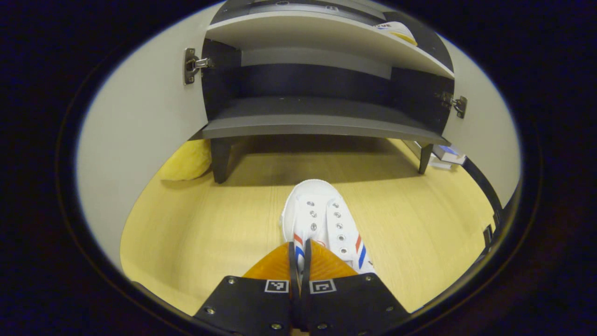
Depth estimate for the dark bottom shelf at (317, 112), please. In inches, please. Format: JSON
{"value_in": 8.5}
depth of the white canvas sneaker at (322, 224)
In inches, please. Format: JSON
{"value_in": 6.0}
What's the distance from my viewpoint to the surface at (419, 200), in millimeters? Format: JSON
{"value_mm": 216}
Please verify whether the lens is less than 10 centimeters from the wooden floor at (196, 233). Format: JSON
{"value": false}
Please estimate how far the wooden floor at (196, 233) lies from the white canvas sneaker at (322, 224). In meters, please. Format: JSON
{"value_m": 0.185}
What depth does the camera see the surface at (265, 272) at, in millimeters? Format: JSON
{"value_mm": 77}
